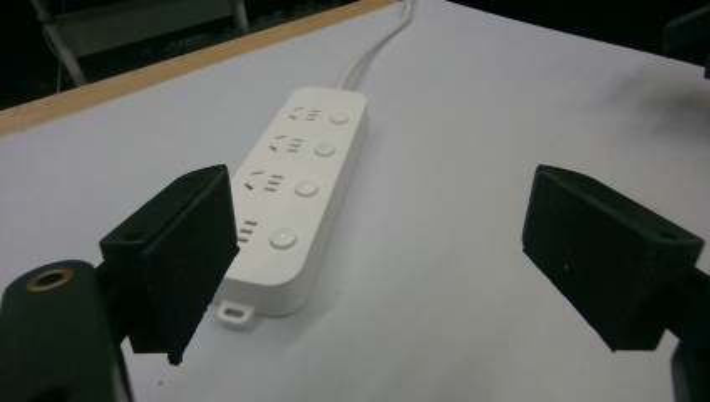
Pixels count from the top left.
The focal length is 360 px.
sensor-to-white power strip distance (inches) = 9.2
